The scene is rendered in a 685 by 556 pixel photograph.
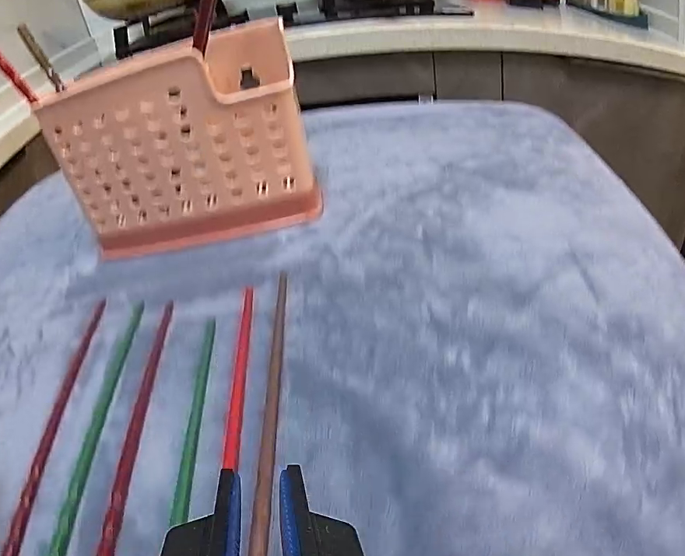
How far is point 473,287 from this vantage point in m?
0.278

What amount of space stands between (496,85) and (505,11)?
0.808ft

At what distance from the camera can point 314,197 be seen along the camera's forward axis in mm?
357

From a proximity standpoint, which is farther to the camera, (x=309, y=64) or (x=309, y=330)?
(x=309, y=64)

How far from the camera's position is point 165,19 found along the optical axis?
912mm

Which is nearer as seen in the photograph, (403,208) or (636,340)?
(636,340)

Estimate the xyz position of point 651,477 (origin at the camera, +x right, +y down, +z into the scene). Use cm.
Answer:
(14.5, 7.9, 17.1)

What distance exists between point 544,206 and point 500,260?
85 mm

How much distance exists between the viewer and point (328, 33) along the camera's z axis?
69.5 centimetres

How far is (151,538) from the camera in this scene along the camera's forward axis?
175 mm

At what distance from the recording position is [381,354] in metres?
0.245

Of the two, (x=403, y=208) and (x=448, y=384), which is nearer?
(x=448, y=384)

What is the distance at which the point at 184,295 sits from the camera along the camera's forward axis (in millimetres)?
307

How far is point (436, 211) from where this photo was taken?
348mm

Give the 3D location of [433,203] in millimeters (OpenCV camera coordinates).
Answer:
(69, -57, 357)

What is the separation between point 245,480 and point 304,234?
0.189m

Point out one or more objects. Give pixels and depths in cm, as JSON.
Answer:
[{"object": "pink holder", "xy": [185, 170], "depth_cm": 31.8}, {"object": "brown chopstick", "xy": [267, 435], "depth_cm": 21.4}]

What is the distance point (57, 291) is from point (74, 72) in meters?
0.861
